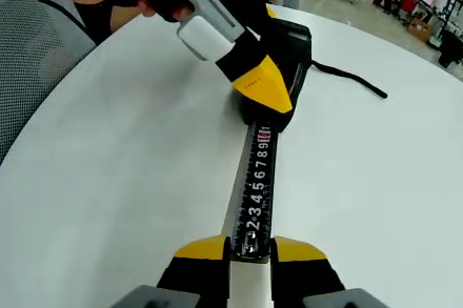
true distance the black tape measure at (250, 245) to the thin black strap at (323, 67)	244 millimeters
grip width for the black tape measure	20 millimeters
foreground pick, the thin black strap at (323, 67) vs the black tape measure	The black tape measure
